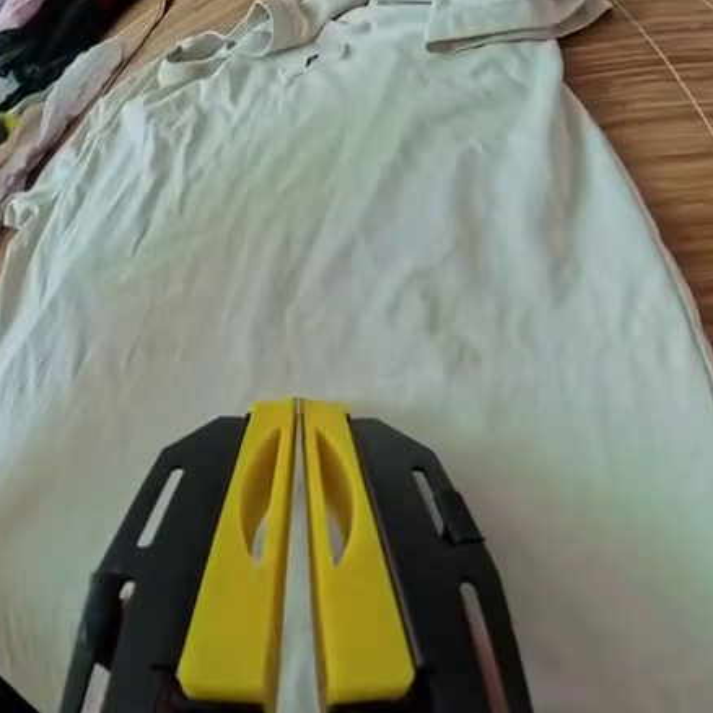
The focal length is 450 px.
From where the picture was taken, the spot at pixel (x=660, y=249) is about 142 mm away.
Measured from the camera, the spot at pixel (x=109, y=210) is 358 mm away.
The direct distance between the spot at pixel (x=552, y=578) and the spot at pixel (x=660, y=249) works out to 116 mm.
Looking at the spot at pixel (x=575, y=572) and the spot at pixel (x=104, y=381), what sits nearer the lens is the spot at pixel (x=575, y=572).
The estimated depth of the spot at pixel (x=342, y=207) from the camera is 222 mm.
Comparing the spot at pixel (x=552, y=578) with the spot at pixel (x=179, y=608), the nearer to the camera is the spot at pixel (x=179, y=608).
